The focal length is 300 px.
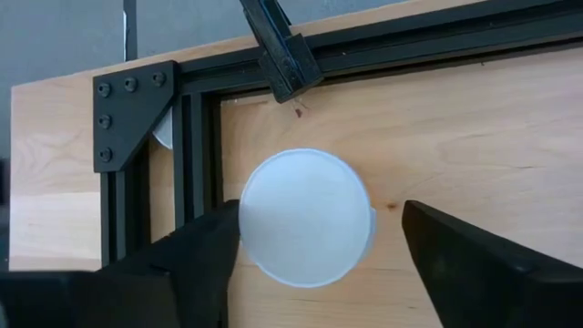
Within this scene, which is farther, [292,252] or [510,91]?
[510,91]

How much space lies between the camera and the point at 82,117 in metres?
0.217

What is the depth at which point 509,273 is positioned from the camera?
0.061 m

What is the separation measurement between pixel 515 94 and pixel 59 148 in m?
0.296

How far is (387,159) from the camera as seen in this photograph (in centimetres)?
15.2

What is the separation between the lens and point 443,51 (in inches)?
5.26

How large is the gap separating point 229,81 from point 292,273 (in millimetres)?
110

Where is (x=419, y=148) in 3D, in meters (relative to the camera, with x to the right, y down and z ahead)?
(0.063, -0.009, 0.148)

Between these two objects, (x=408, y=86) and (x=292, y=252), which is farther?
(x=408, y=86)

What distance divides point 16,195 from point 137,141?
0.150 metres

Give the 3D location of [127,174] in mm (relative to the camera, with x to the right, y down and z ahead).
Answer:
(-102, 5, 180)

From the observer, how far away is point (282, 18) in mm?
145

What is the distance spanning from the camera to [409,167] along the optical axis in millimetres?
149

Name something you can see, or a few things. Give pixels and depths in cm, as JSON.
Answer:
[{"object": "black frame rail", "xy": [197, 156], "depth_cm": 16.4}, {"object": "white cap", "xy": [305, 217], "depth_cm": 9.4}]

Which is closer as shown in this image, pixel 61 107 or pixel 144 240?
pixel 144 240

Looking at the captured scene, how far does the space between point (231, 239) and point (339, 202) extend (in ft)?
0.131

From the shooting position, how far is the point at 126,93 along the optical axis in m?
0.175

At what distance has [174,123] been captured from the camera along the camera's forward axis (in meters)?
0.168
